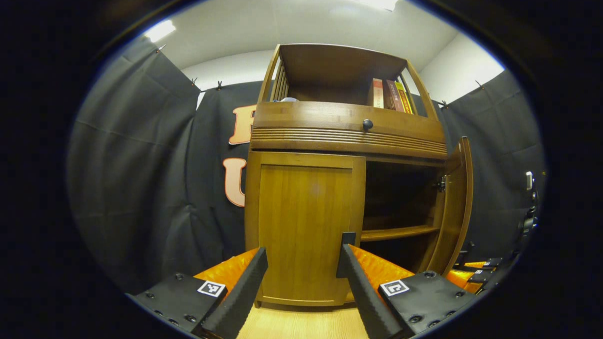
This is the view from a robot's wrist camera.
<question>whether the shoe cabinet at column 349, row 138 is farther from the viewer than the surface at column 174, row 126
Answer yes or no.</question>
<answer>No</answer>
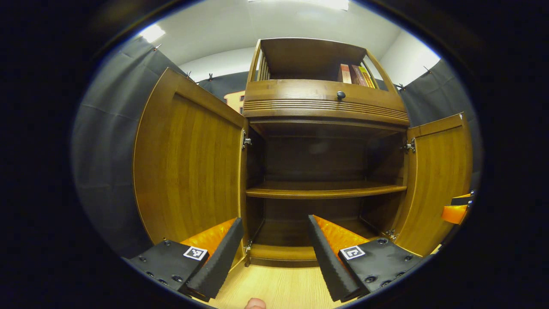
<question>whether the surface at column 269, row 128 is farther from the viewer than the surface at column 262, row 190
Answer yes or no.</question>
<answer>Yes</answer>
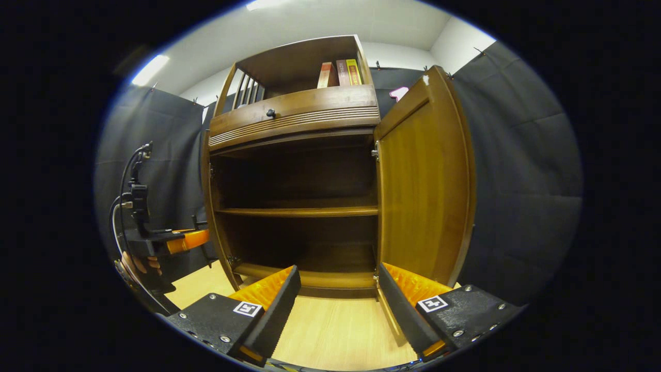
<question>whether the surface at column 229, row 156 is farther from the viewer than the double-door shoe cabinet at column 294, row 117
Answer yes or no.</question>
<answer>Yes</answer>
